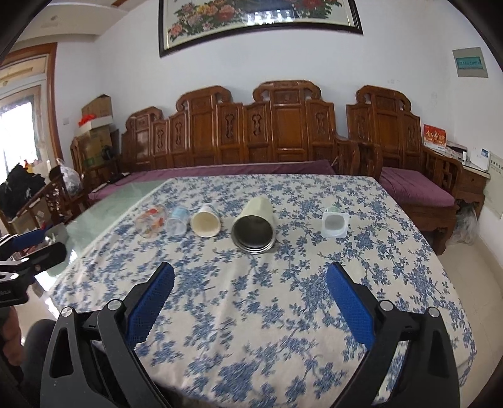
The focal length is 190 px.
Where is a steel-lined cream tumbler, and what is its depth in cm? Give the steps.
Pixel: (255, 228)
Opposite edges: (231, 228), (274, 223)
Size in the image = sqrt((274 - 231)^2 + (228 - 223)^2) = 43 px
Real size ≈ 8.8 cm
Depth = focal length * real size / size in the image = 190 * 8.8 / 43 = 38.9 cm
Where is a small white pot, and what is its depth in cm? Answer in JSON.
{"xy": [335, 224], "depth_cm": 41.7}
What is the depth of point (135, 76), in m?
1.41
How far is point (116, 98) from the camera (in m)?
1.56
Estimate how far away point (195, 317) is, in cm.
27.5
